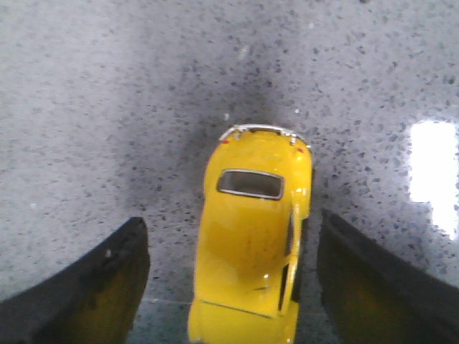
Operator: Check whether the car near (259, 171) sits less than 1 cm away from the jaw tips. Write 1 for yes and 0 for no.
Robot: 0
